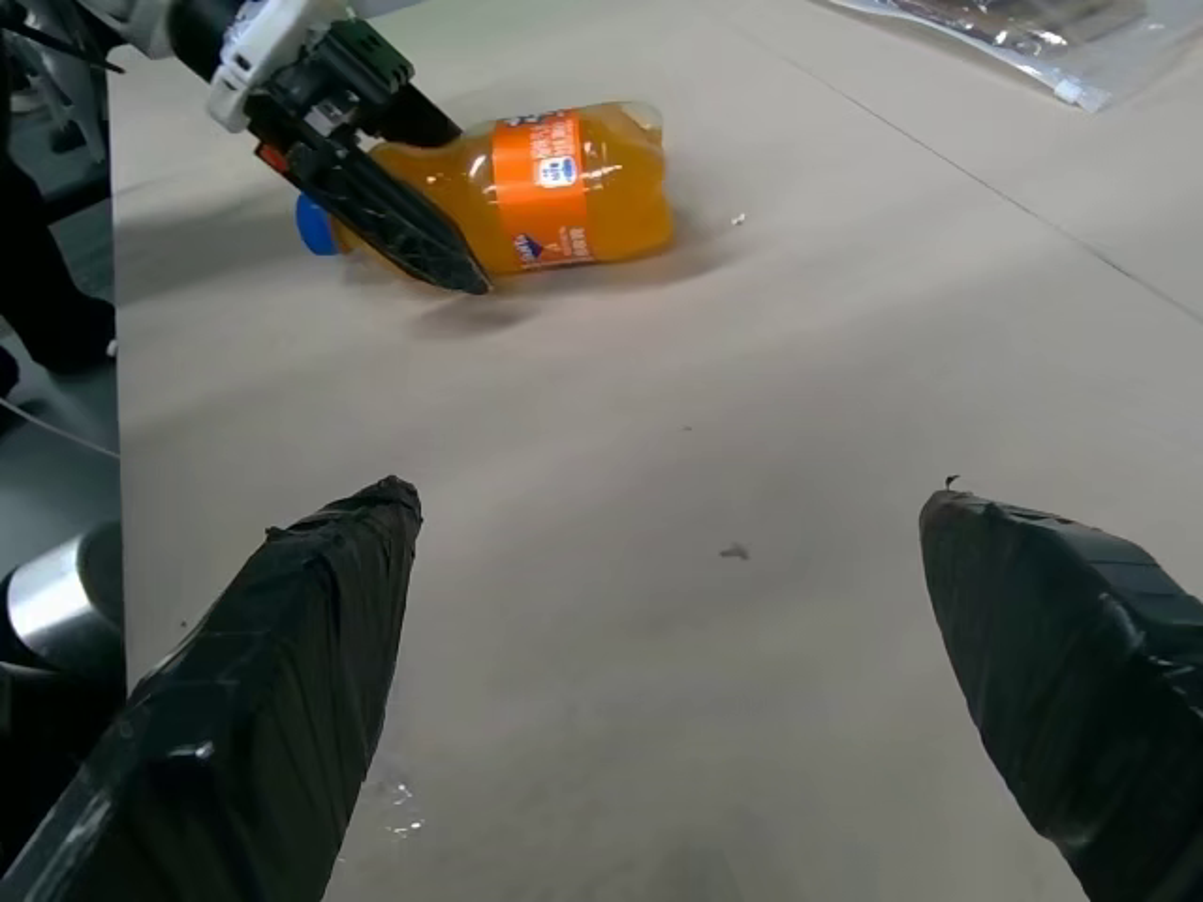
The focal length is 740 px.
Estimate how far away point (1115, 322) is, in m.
0.261
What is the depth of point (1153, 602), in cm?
6.4
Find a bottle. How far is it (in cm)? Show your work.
Location: (553, 188)
Edge pixels: (512, 118), (536, 267)
Apparent size = √((536 - 512)² + (267 - 118)²) = 151 px
Real size ≈ 5.7 cm
Distance = focal length · real size / apparent size = 740 · 5.7 / 151 = 27.9 cm
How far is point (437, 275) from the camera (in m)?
0.290
